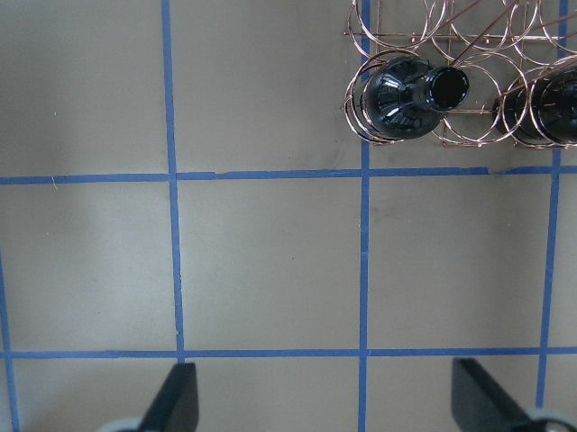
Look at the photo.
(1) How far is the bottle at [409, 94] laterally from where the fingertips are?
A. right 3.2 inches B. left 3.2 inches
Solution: A
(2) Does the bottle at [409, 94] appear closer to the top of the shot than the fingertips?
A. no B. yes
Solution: B
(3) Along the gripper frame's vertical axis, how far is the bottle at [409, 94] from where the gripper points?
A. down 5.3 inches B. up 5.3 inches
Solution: B
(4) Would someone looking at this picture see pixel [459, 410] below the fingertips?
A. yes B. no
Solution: A
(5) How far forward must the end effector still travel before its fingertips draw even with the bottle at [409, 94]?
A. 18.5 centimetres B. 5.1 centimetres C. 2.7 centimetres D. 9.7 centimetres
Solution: A
